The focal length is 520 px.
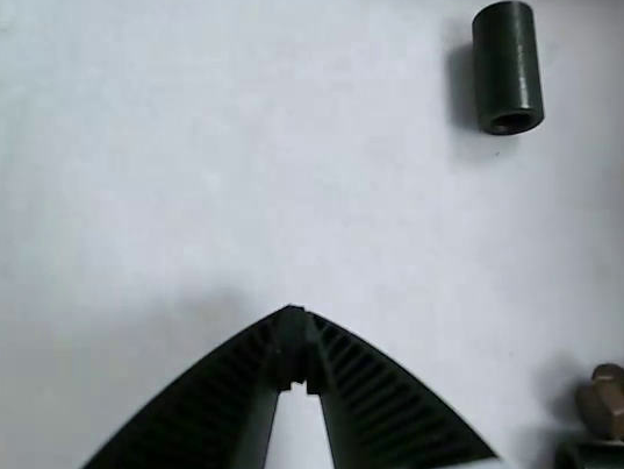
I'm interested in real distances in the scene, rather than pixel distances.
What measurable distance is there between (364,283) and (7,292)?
10.2 centimetres

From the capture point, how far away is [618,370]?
0.133 metres

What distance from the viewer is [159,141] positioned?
0.164 metres

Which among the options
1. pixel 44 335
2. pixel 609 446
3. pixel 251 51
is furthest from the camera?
pixel 251 51

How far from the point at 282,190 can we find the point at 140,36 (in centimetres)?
7.1

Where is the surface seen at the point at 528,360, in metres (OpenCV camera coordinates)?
(0.060, 0.035, 0.143)

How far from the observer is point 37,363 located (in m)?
0.148

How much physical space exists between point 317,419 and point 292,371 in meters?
0.029

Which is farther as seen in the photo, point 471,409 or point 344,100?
point 344,100

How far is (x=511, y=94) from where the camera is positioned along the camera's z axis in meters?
0.150

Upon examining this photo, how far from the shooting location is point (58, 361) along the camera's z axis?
5.81 inches

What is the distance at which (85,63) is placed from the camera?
0.172 meters

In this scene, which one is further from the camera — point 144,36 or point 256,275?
point 144,36

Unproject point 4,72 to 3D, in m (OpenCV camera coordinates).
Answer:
(-0.098, -0.051, 0.172)

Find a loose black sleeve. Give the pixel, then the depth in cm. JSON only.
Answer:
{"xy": [506, 66], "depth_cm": 15.2}

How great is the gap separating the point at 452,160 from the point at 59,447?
0.450ft

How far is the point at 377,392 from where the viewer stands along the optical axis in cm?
9.9

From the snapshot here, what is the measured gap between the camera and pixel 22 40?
175 mm
